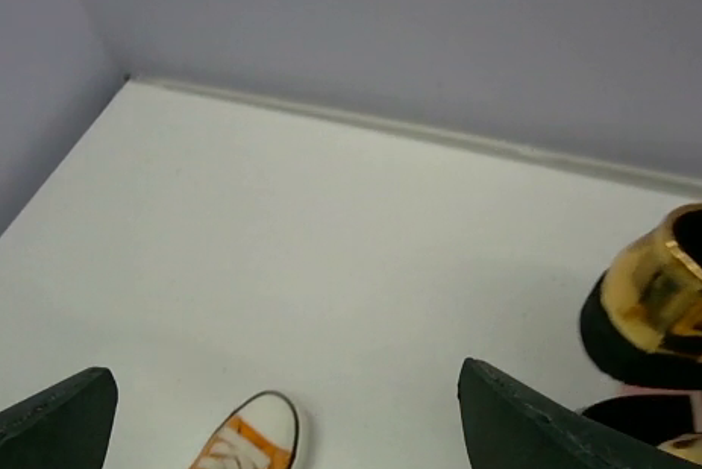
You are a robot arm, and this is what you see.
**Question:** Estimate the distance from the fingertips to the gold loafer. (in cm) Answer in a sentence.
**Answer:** The gap is 22.5 centimetres.

